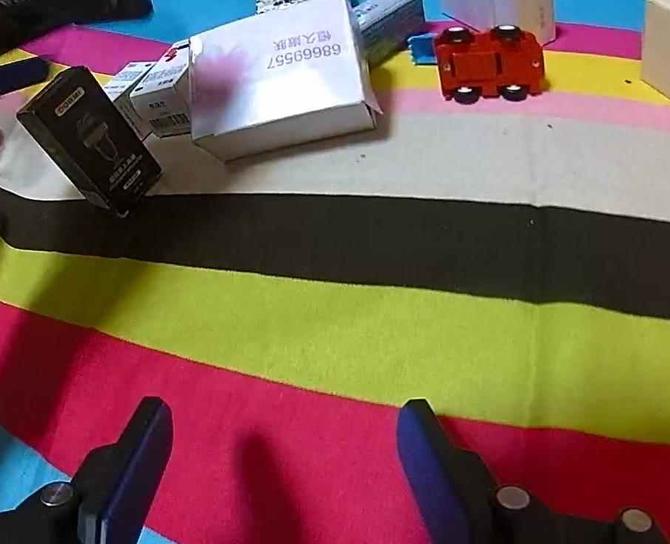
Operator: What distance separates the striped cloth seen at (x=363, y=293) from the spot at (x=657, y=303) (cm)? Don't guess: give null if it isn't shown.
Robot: About 10.9 cm.
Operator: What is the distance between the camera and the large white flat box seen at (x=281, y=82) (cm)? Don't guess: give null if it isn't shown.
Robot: Looks like 19.7 cm.
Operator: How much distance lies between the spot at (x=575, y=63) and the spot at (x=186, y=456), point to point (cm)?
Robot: I'd say 27.0 cm.
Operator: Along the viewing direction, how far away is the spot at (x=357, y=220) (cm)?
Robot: Approximately 18.7 cm.
